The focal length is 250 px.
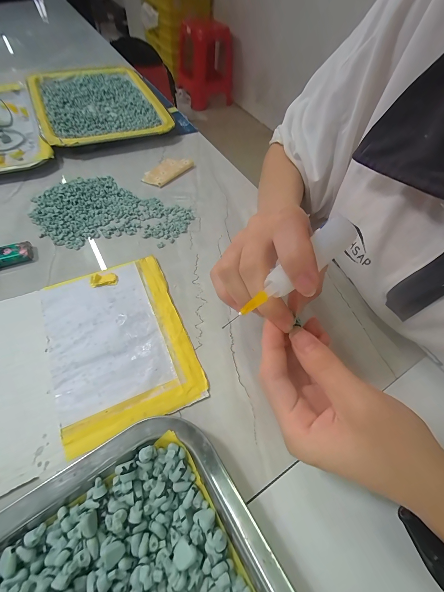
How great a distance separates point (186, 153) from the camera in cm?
39.9

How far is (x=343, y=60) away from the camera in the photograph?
232mm

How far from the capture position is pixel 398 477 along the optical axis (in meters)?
0.123

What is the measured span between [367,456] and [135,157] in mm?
437

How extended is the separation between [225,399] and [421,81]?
0.255 m

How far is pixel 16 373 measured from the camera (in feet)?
0.647

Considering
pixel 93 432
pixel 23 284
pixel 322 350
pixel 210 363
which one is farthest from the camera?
pixel 23 284

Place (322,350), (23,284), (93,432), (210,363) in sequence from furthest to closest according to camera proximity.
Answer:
(23,284)
(210,363)
(93,432)
(322,350)

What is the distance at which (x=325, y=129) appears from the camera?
262 mm

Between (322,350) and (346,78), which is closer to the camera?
(322,350)

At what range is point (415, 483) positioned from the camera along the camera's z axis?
0.121m

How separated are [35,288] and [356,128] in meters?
0.342

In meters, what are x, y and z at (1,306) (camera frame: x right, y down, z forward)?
(-0.200, 0.009, 0.229)

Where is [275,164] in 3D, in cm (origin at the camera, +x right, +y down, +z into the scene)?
(6.6, -16.3, 31.3)

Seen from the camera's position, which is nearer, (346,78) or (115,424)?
(115,424)

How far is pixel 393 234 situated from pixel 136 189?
298mm

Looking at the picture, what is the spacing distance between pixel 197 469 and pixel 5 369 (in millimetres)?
167

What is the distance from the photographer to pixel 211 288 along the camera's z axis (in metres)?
0.256

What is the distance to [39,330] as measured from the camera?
217 mm

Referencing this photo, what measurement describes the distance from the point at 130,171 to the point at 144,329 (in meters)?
0.262

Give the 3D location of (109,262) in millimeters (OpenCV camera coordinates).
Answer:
(-117, -34, 261)

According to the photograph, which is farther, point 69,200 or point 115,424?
point 69,200

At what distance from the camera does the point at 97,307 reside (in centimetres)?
23.0
